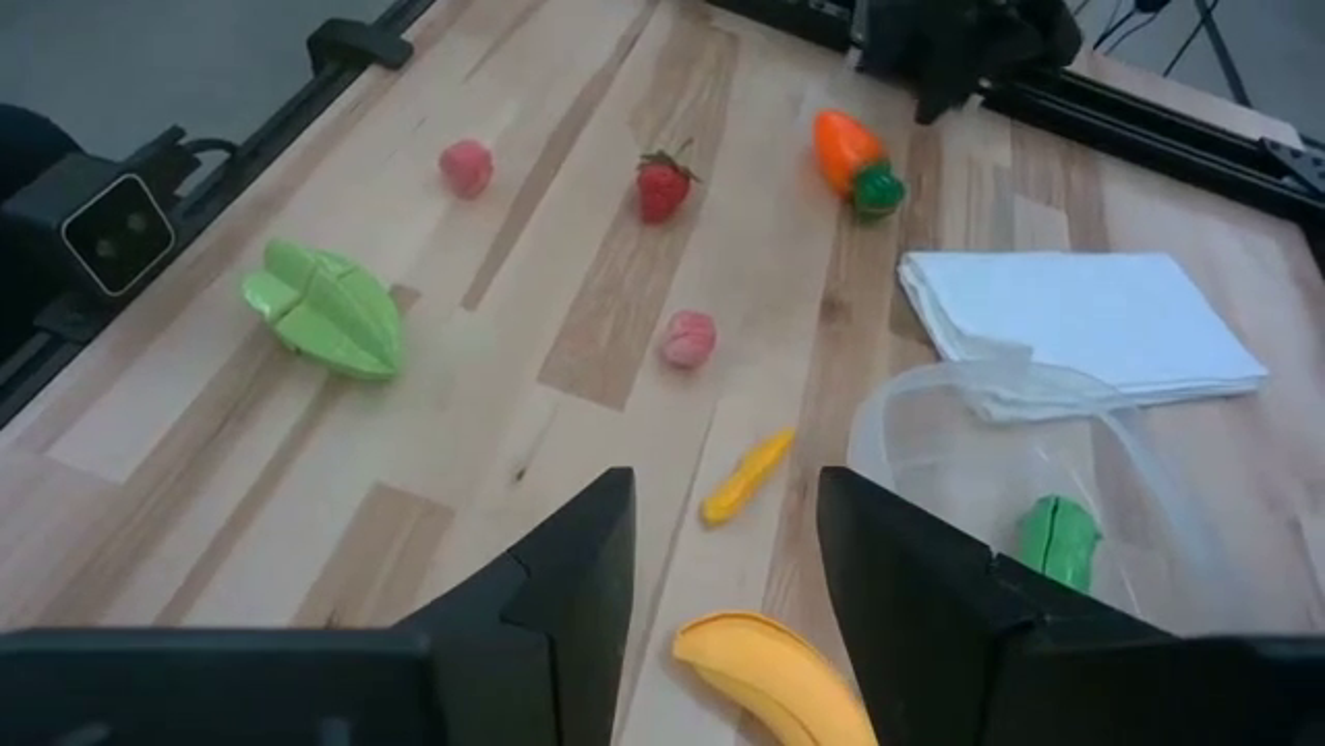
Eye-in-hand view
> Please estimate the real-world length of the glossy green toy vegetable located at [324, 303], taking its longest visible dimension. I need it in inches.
2.7 in
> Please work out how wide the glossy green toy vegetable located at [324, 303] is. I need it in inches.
1.8 in
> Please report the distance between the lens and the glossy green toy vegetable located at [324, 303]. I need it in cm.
28.8 cm
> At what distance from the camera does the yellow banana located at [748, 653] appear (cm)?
25.9 cm
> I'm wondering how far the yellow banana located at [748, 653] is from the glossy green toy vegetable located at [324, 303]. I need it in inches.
9.0 in
